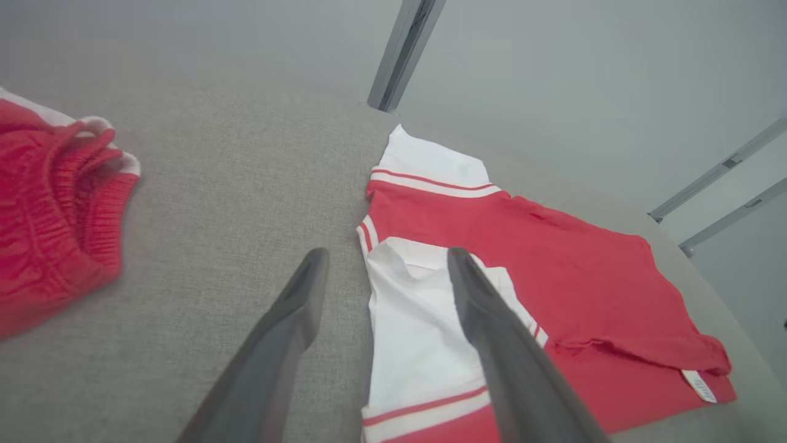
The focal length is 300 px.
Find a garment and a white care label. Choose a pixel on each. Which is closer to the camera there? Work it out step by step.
Garment: at (69, 176), depth ≈ 14.7 cm
White care label: at (692, 376), depth ≈ 28.0 cm
Depths: 14.7 < 28.0
Closer: garment
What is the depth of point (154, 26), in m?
0.506
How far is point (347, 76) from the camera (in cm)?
61.5
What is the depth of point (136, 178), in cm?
18.2
